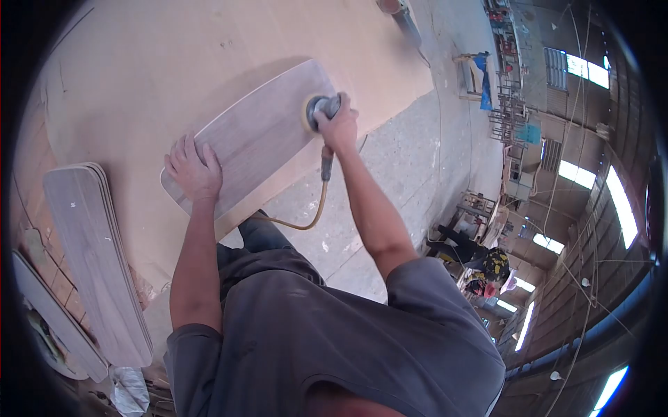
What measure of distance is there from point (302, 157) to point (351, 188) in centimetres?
23.9

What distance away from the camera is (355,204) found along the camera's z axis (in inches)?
15.19

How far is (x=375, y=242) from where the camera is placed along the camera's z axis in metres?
0.36

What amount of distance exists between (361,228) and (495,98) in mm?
3822

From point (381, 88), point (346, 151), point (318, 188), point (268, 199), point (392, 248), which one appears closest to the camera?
point (392, 248)

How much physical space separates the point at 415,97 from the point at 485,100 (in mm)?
2795

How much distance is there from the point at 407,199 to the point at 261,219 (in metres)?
1.99

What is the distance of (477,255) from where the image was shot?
8.648 ft

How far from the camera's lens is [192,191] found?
33.8cm

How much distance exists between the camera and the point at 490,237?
2.95m

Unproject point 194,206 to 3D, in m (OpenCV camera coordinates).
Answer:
(-0.273, -0.006, 0.337)

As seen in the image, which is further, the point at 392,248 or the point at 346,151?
the point at 346,151

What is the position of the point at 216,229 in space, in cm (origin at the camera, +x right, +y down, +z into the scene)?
(-30.5, 5.0, 46.8)

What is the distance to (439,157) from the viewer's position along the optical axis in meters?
2.81

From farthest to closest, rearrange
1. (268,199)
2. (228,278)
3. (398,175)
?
(398,175)
(268,199)
(228,278)

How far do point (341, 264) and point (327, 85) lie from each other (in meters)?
1.70

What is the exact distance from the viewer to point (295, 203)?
4.808 ft

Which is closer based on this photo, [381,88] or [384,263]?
[384,263]

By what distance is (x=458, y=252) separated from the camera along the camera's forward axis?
2.95 meters

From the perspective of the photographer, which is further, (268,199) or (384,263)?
(268,199)

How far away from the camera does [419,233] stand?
301.1 centimetres

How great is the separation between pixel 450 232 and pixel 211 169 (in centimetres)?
409.3

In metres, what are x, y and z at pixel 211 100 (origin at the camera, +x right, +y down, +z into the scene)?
(-0.285, -0.243, 0.367)
